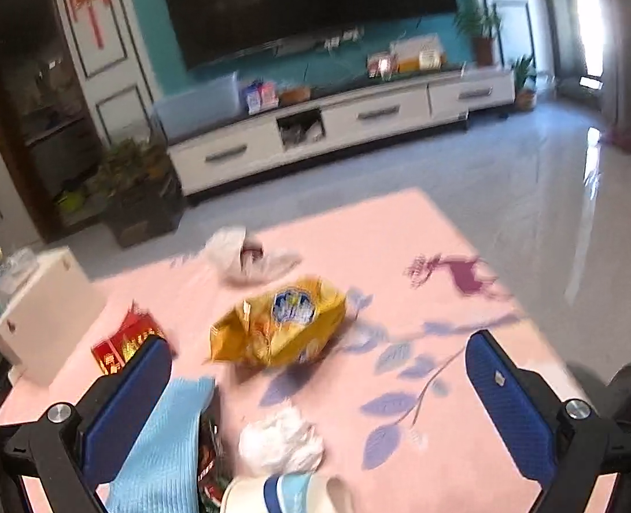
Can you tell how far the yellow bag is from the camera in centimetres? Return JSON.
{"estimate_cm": 32.2}

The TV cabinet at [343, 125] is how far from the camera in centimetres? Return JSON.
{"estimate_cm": 179.1}

